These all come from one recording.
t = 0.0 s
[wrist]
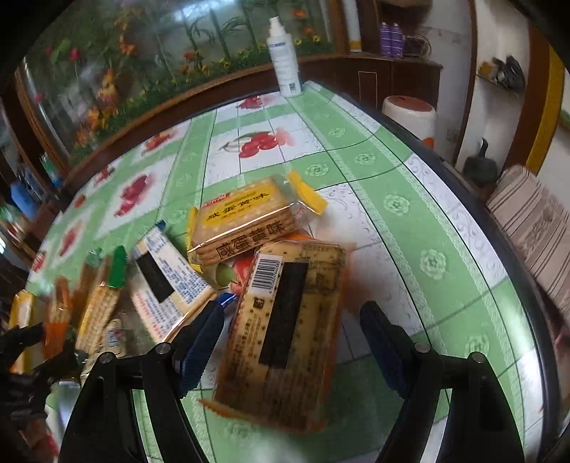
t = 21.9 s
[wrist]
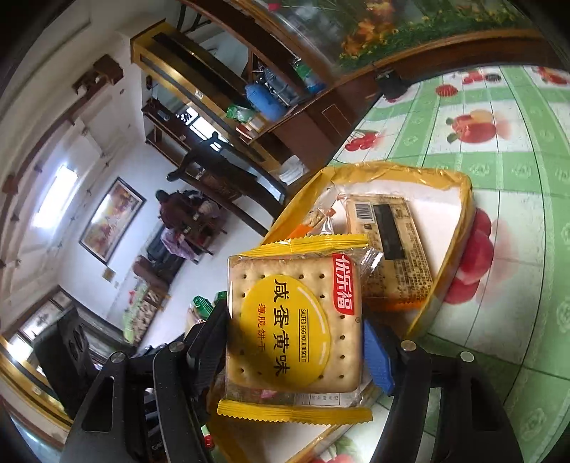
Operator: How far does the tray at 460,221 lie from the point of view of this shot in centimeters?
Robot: The z-distance from the camera to the tray at 460,221 is 10.7 cm.
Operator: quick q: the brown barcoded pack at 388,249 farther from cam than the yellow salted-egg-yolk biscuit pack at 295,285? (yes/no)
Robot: yes
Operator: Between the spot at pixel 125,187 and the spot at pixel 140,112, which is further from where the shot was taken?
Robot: Of the spot at pixel 140,112 and the spot at pixel 125,187, the one with the larger depth is the spot at pixel 125,187.
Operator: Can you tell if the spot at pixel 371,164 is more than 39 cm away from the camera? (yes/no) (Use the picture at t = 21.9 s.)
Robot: no
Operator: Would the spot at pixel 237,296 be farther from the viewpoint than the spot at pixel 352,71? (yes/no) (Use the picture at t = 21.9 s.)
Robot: no
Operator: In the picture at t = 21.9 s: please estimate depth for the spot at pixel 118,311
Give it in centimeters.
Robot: The picture puts the spot at pixel 118,311 at a depth of 366.5 cm.
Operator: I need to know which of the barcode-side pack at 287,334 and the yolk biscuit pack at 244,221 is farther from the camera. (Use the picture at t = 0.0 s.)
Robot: Of the barcode-side pack at 287,334 and the yolk biscuit pack at 244,221, the camera is farther from the yolk biscuit pack.
